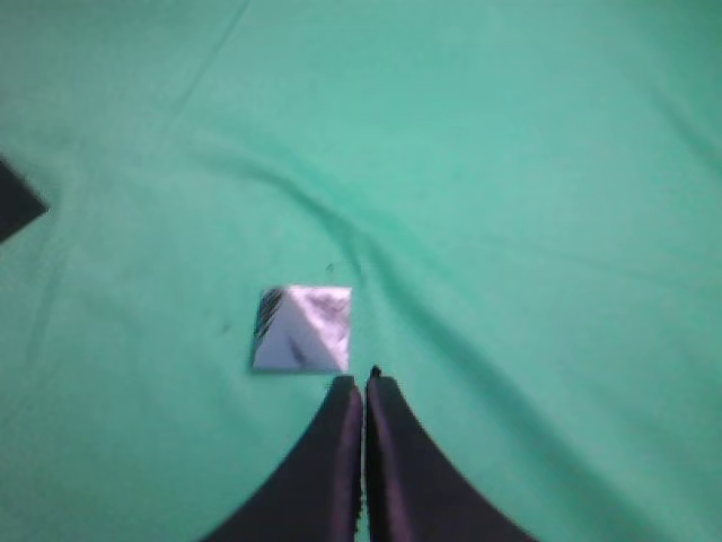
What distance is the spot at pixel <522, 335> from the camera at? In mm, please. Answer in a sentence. From where the picture was taken, the spot at pixel <522, 335> is about 371 millimeters away.
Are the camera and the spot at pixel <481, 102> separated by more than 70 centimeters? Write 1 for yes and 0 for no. 0
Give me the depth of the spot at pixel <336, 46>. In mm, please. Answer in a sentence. The estimated depth of the spot at pixel <336, 46> from the camera is 523 millimeters.
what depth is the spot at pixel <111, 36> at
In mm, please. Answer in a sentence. Along the camera's viewing axis, the spot at pixel <111, 36> is 534 millimeters out.
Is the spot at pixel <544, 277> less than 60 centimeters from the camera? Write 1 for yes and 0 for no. 1
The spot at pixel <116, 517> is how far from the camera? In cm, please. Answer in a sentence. Along the camera's viewing axis, the spot at pixel <116, 517> is 31.1 centimeters out.
